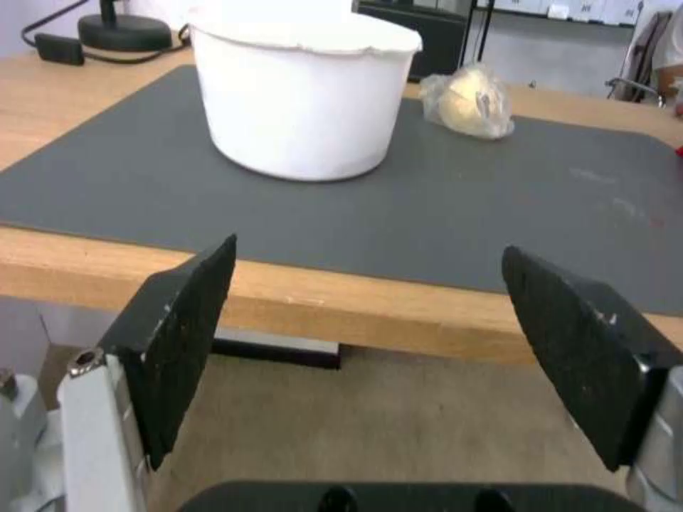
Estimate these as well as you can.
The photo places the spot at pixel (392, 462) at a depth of 101.6 cm.
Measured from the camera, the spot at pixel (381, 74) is 29.0 cm away.
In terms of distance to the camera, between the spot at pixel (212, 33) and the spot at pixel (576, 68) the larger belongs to the spot at pixel (576, 68).
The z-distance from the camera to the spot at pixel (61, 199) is 25.9 cm.
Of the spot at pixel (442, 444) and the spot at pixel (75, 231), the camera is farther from the spot at pixel (442, 444).
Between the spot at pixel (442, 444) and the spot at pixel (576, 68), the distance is 292.6 cm.
